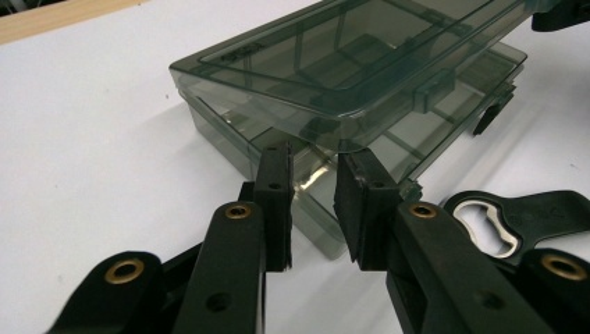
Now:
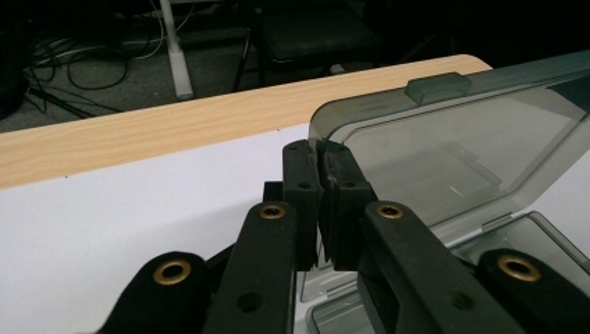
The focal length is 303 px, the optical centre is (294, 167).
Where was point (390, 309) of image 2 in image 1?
on the gripper
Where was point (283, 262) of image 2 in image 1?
on the gripper
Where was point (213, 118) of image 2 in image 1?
[67, 18]
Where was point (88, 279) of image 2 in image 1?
out of view
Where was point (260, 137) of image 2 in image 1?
[120, 13]
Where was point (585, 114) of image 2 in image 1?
out of view
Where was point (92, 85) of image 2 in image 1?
out of view
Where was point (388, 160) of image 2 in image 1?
out of view
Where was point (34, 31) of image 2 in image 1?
out of view
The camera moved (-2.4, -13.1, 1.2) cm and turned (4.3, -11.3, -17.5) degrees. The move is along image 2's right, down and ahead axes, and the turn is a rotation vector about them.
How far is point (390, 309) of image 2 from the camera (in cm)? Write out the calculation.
In image 1: it moves with the camera, so can't triangulate
Estimated depth: about 7.0 cm
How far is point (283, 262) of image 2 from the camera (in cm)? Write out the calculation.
In image 1: it moves with the camera, so can't triangulate
Estimated depth: about 5.9 cm
